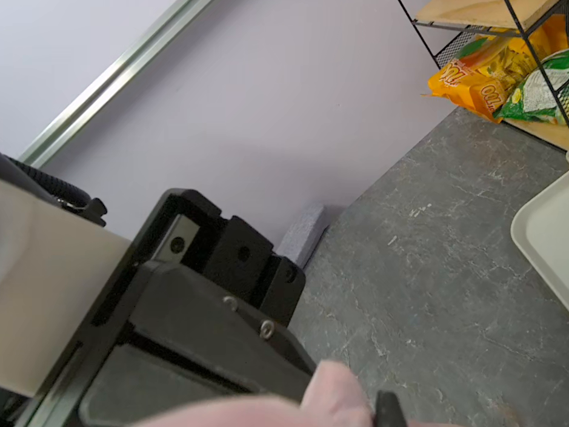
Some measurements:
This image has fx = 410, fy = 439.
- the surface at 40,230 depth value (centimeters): 14
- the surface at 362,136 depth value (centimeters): 71
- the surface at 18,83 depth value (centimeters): 67
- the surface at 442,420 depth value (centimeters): 35
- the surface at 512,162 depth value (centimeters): 47
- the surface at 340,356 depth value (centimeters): 50
